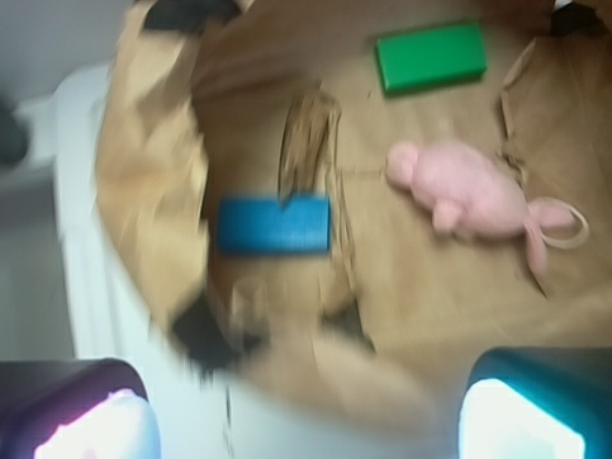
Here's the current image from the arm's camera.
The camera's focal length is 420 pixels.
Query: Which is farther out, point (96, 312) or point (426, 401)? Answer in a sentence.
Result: Depth comparison of point (96, 312) and point (426, 401): the farther is point (96, 312).
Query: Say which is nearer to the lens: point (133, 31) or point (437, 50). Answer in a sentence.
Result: From the camera's viewpoint, the closer of point (133, 31) and point (437, 50) is point (133, 31).
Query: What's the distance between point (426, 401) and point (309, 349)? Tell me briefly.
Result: The Euclidean distance from point (426, 401) to point (309, 349) measures 3.5 cm.
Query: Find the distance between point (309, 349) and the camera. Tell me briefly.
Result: By my estimate, point (309, 349) is 12.1 cm from the camera.
